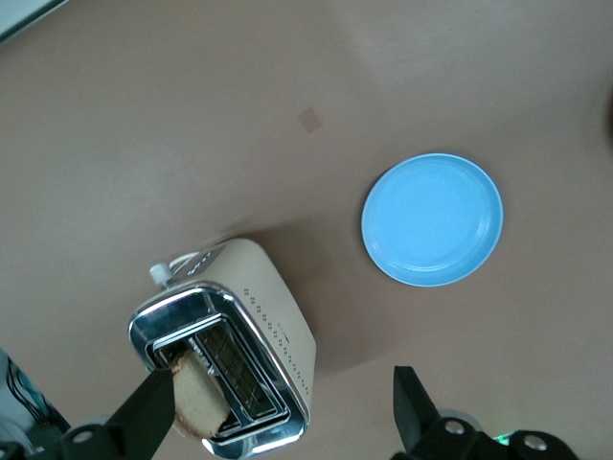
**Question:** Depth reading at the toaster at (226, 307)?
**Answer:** The toaster at (226, 307) sits about 41.3 cm away.

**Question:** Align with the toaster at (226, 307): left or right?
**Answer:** It's left for the toaster at (226, 307).

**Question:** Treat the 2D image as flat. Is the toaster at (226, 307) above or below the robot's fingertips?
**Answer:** The toaster at (226, 307) appears above the robot's fingertips in the 2D image.

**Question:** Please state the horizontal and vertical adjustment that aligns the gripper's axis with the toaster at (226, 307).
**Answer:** Move the gripper 8.3 cm to the left and 4.1 cm down.

